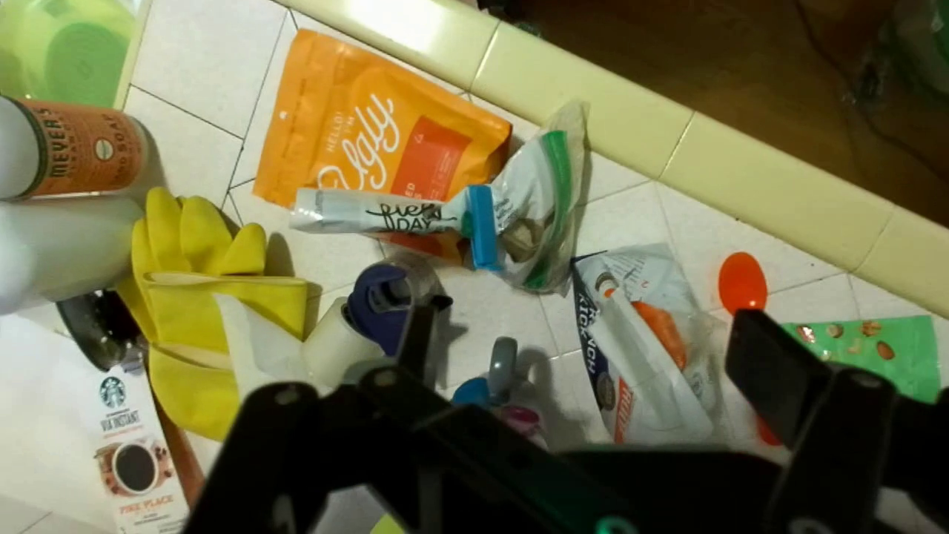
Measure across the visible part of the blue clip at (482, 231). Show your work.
Actual span: about 5.7 cm
Edge pixels: (476, 184), (487, 270)
Span in the image = sqrt((487 - 476)^2 + (270 - 184)^2) = 87 px
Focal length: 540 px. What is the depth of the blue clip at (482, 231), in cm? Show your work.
Distance from the camera = focal length * actual span / span in the image = 540 * 5.7 / 87 = 35.4 cm
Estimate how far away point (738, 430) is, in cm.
43.2
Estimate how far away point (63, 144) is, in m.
0.382
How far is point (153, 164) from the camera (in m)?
0.461
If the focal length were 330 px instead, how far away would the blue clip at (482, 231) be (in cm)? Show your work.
Distance from the camera = focal length * actual span / span in the image = 330 * 5.7 / 87 = 21.6 cm
